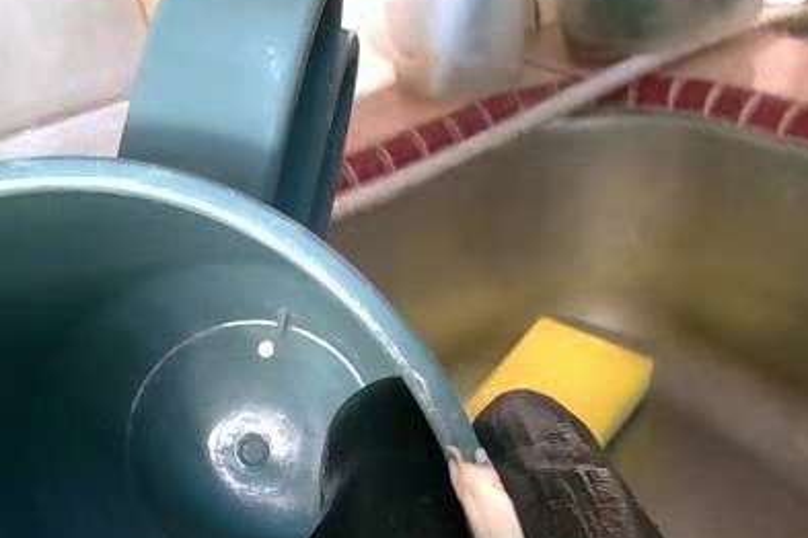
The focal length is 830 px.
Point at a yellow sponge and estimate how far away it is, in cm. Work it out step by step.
Location: (560, 362)
Edges: (501, 364), (629, 413)
Size in the image = √((629 - 501)² + (413 - 364)²) = 137 px
True size ≈ 6.9 cm
Depth = focal length × true size / size in the image = 830 × 6.9 / 137 = 41.8 cm
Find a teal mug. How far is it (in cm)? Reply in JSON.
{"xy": [38, 393], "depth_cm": 12.6}
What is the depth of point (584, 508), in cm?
6.9
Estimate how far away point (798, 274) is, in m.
0.358
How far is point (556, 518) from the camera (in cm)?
6.8
